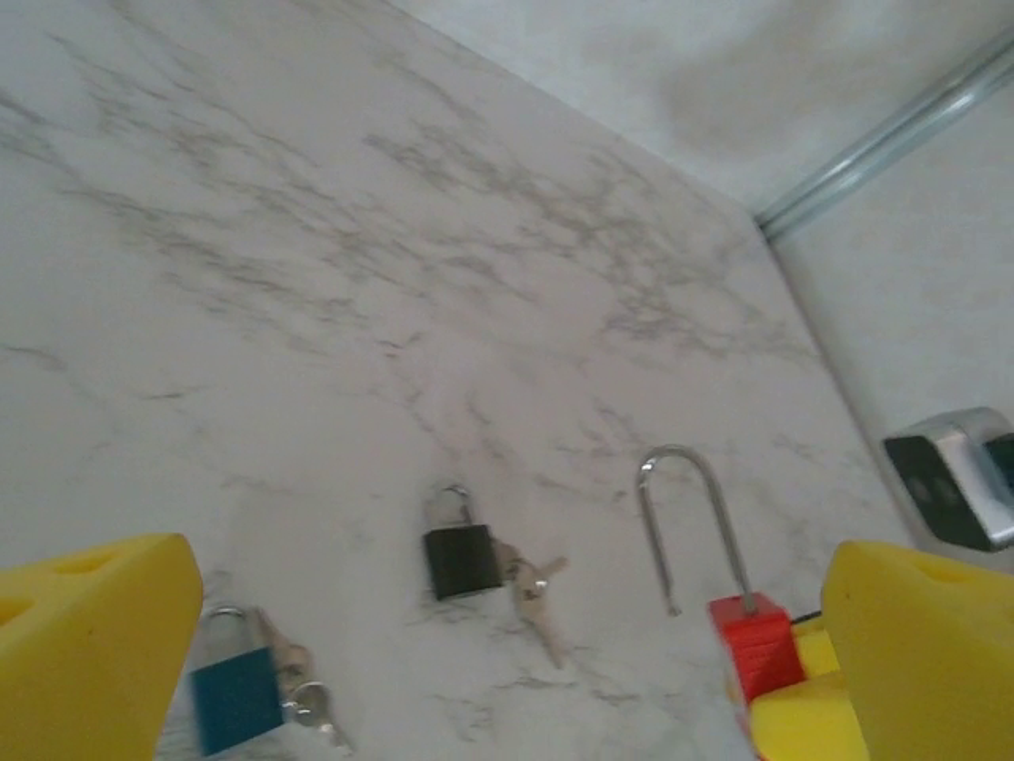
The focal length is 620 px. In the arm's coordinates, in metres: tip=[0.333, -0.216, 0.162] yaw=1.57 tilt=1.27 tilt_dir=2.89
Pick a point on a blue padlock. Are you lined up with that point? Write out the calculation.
Blue padlock: pixel (235, 690)
Where the gripper would land if lowered straight down: (223, 705)
Error right in the picture ~ 0.002 m
Error up in the picture ~ 0.004 m
Picture right, in the arm's axes = (cos(yaw), sin(yaw)) = (cos(1.57), sin(1.57)) = (0.001, 1.000)
Picture up, in the arm's axes = (-sin(yaw), cos(yaw)) = (-1.000, 0.001)
Move = error right * picture right + error up * picture up = 0.002 * (0.001, 1.000) + 0.004 * (-1.000, 0.001) = (-0.004, 0.002) m
Goal = tip + move = (0.333, -0.216) + (-0.004, 0.002) = (0.329, -0.214) m
Length of the move = sqrt((-0.004)**2 + 0.002**2) = 0.004 m
Lined up (within 0.02 m)? 0.004 < 0.02, so yes
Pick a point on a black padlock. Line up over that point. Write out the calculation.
Black padlock: pixel (461, 558)
Where the gripper would land if lowered straight down: (223, 705)
Error right in the picture ~ 0.079 m
Error up in the picture ~ 0.064 m
Picture right, in the arm's axes = (cos(yaw), sin(yaw)) = (cos(1.57), sin(1.57)) = (0.001, 1.000)
Picture up, in the arm's axes = (-sin(yaw), cos(yaw)) = (-1.000, 0.001)
Move = error right * picture right + error up * picture up = 0.079 * (0.001, 1.000) + 0.064 * (-1.000, 0.001) = (-0.064, 0.079) m
Goal = tip + move = (0.333, -0.216) + (-0.064, 0.079) = (0.269, -0.137) m
Length of the move = sqrt((-0.064)**2 + 0.079**2) = 0.102 m
Already lined up (within 0.02 m)? 0.102 >= 0.02, so no
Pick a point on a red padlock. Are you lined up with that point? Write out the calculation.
Red padlock: pixel (756, 636)
Where the gripper would land if lowered straight down: (223, 705)
Error right in the picture ~ 0.125 m
Error up in the picture ~ 0.020 m
Picture right, in the arm's axes = (cos(yaw), sin(yaw)) = (cos(1.57), sin(1.57)) = (0.001, 1.000)
Picture up, in the arm's axes = (-sin(yaw), cos(yaw)) = (-1.000, 0.001)
Move = error right * picture right + error up * picture up = 0.125 * (0.001, 1.000) + 0.020 * (-1.000, 0.001) = (-0.020, 0.125) m
Goal = tip + move = (0.333, -0.216) + (-0.020, 0.125) = (0.313, -0.091) m
Length of the move = sqrt((-0.020)**2 + 0.125**2) = 0.127 m
Lined up (within 0.02 m)? 0.127 >= 0.02, so no
